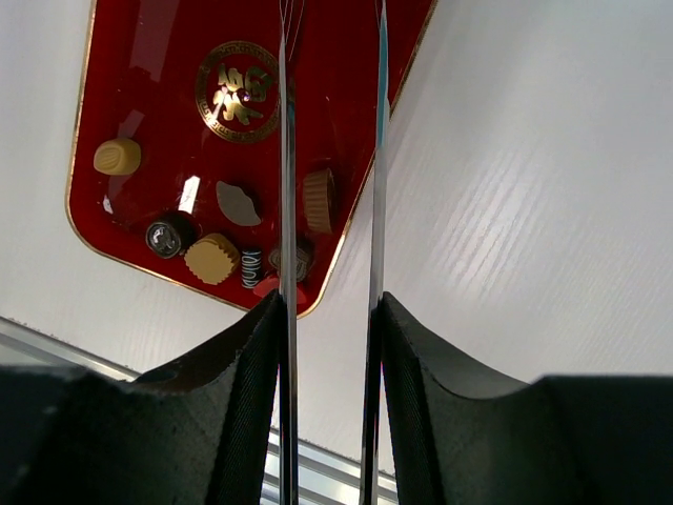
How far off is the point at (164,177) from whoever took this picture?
The point at (164,177) is at a depth of 0.256m.
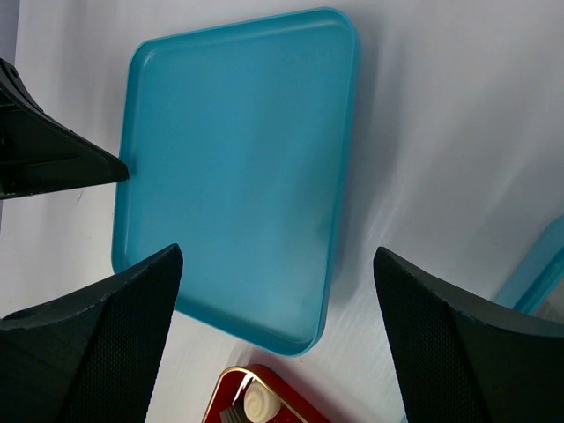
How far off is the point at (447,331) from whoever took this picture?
The point at (447,331) is at a depth of 0.083m.
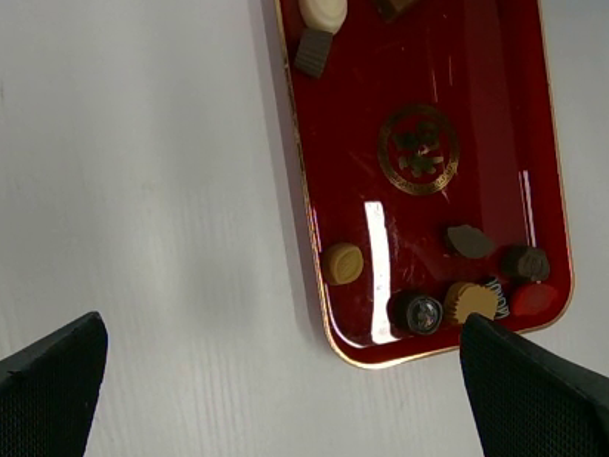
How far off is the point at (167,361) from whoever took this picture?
The point at (167,361) is at a depth of 0.308m.
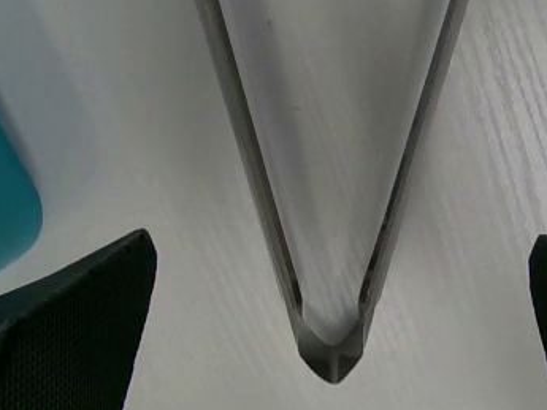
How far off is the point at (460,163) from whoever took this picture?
The point at (460,163) is at a depth of 0.208m.
